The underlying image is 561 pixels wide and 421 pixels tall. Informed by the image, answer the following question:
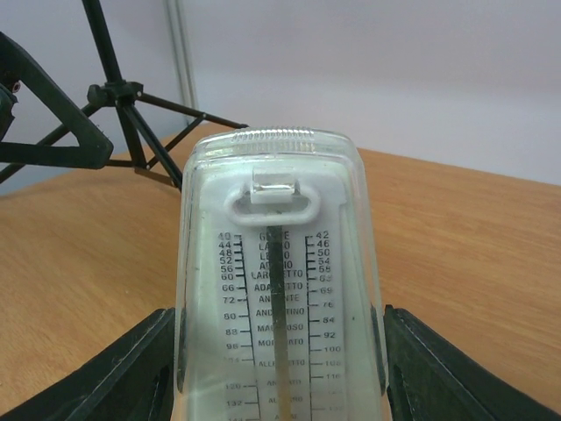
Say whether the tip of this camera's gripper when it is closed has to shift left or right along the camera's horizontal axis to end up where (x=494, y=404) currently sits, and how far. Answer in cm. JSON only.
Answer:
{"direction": "right", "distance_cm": 3.2}

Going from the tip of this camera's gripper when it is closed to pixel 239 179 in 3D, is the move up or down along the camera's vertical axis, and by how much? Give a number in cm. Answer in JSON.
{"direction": "up", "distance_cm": 4.0}

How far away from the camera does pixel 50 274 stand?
1.173 feet

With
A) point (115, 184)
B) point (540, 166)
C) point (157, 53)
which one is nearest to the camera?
point (540, 166)

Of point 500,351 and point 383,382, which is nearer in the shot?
point 383,382

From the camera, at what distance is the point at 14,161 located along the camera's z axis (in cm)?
16.5

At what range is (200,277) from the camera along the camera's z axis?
0.258ft

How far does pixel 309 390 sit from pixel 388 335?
0.079 ft

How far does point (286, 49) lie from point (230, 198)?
628mm

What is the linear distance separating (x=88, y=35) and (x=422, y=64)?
1.926ft

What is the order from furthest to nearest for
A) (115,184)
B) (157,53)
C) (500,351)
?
(157,53), (115,184), (500,351)

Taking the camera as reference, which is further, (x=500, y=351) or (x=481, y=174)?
(x=481, y=174)

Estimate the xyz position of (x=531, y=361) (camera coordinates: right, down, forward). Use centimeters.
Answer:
(18.2, 11.1, 24.5)

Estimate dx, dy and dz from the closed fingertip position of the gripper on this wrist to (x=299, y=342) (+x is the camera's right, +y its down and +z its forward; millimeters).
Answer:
(4, -2, -13)

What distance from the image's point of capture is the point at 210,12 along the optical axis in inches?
27.42

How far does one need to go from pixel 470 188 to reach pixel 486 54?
17.8cm

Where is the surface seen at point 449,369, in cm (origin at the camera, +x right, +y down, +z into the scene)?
(3.1, 2.9, 6.1)

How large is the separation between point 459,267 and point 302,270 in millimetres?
313

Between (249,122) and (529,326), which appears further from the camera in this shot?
(249,122)

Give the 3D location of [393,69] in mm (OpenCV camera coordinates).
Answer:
(179, -215, 534)

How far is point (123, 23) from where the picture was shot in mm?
674

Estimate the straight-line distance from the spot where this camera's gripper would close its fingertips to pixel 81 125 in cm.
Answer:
14.4

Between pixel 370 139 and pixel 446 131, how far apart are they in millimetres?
126

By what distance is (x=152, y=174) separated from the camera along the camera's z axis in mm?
485

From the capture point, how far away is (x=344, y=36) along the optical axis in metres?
0.556

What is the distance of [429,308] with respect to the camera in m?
0.294

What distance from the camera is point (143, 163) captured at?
48.5 cm
